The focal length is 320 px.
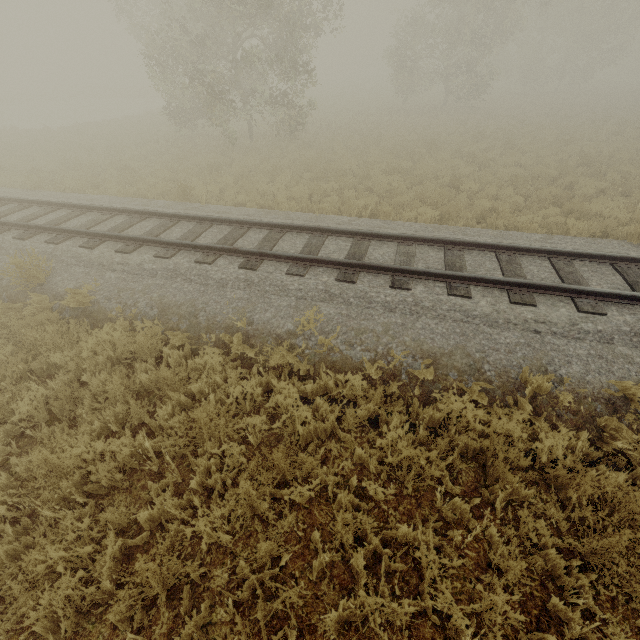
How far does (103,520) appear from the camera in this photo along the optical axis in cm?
350

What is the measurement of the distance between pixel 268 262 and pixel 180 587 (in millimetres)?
5573

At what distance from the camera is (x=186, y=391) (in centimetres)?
500

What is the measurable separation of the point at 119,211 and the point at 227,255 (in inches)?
183

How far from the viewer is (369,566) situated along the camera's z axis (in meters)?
3.42

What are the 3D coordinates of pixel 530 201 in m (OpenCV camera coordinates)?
(7.38, -4.15, 11.22)

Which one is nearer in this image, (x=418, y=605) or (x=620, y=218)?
(x=418, y=605)

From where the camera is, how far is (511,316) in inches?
219

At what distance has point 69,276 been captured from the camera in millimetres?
7125

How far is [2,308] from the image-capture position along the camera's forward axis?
687cm

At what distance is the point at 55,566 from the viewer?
124 inches

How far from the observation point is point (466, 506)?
3594mm

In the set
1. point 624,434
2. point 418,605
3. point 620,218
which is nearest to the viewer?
point 418,605

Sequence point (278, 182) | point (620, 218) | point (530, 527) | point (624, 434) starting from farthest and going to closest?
point (278, 182) > point (620, 218) > point (624, 434) > point (530, 527)

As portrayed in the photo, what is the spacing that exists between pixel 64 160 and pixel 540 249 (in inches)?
779

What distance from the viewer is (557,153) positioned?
1525cm

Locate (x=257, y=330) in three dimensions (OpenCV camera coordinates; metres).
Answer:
(-1.12, 0.19, 5.73)

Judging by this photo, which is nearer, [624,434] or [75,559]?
[75,559]

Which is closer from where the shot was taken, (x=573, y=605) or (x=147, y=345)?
(x=573, y=605)

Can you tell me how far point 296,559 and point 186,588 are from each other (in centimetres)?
115

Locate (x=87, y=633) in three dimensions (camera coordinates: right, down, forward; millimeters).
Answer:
(-2222, 2996, 3059)

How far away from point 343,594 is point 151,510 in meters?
2.27
